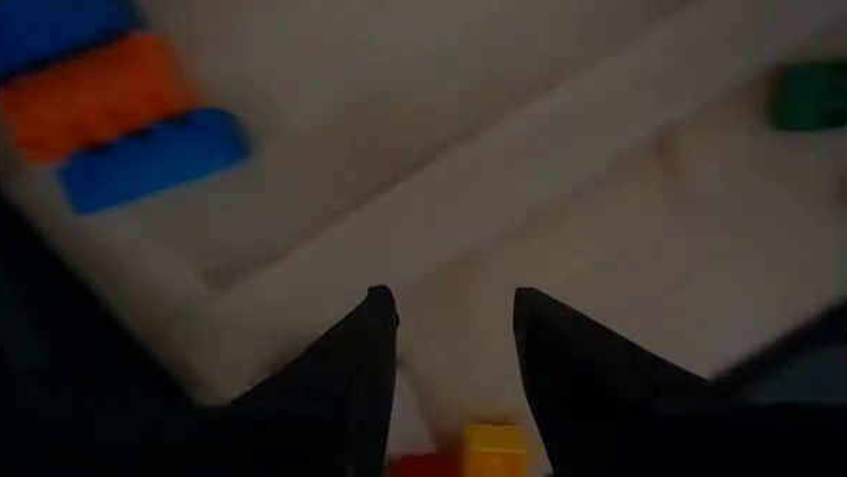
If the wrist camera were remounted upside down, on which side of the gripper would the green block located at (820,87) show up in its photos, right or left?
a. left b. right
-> a
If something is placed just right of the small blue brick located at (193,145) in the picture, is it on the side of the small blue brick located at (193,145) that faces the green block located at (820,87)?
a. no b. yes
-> b
